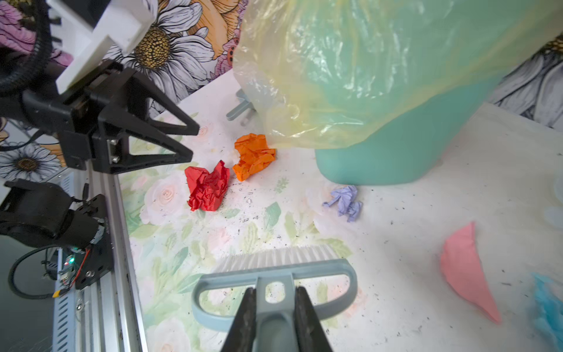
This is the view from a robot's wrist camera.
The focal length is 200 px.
Operator: What is the distance between the camera and the grey-blue brush at (x=274, y=268)? (Unit: cm) Use a full sentence.
Robot: Judging by eye, the grey-blue brush at (x=274, y=268) is 10.1 centimetres from the camera.
Operator: Depth of the spot at (x=57, y=47) from the viewer? (Unit: cm) Use a full sentence.
Robot: Along the camera's viewing axis, the spot at (x=57, y=47) is 15.0 centimetres out.
Operator: Pick the farther one: the spot at (x=292, y=81) or the spot at (x=455, y=267). Use a full sentence.
Robot: Comparing the spot at (x=292, y=81) with the spot at (x=455, y=267), the object at greater depth is the spot at (x=455, y=267).
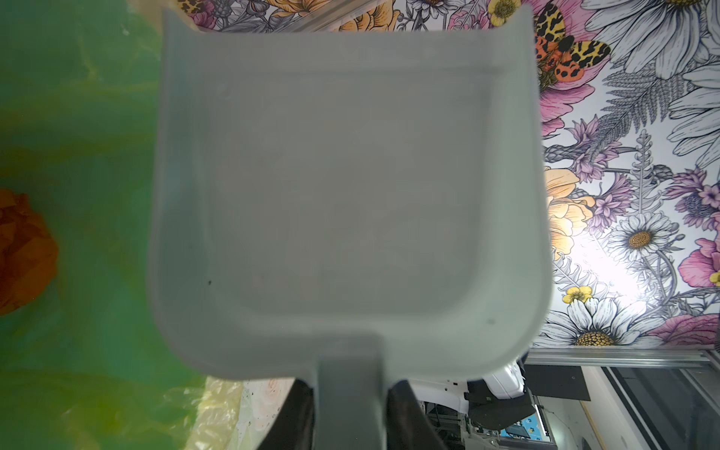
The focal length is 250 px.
Operator: What is the distance between the camera and the spot at (x=573, y=51)? (Unit: cm) Use a full sentence.
Robot: Judging by eye, the spot at (x=573, y=51) is 53.1 centimetres from the camera.
Operator: Depth of the spot at (x=577, y=103) from the viewer? (Unit: cm) Use a full sentence.
Robot: Along the camera's viewing axis, the spot at (x=577, y=103) is 56.2 centimetres out.
Operator: Pick the farther one: the spot at (x=404, y=405) or the spot at (x=618, y=271). Use a full sentence.
Robot: Comparing the spot at (x=404, y=405) with the spot at (x=618, y=271), the object at greater depth is the spot at (x=618, y=271).
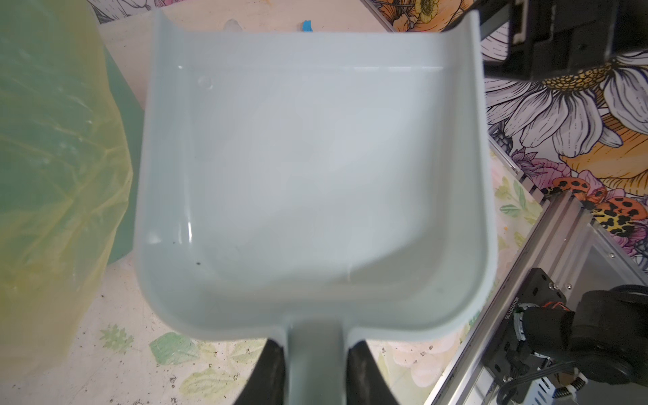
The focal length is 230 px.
Operator: What is the distance between the camera and the dustpan at (x=316, y=168)? (Unit: cm) Use a full sentence.
Robot: Judging by eye, the dustpan at (x=316, y=168) is 10.4 centimetres from the camera.
Operator: Depth of the spot at (x=467, y=63) from the viewer? (Unit: cm) Use a full sentence.
Robot: Along the camera's viewing axis, the spot at (x=467, y=63) is 9.9 centimetres out.
Operator: Pick the farther one: the spot at (x=315, y=84) or the spot at (x=329, y=342). Use a full sentence.
Robot: Comparing the spot at (x=315, y=84) with the spot at (x=329, y=342), the object at greater depth is the spot at (x=315, y=84).
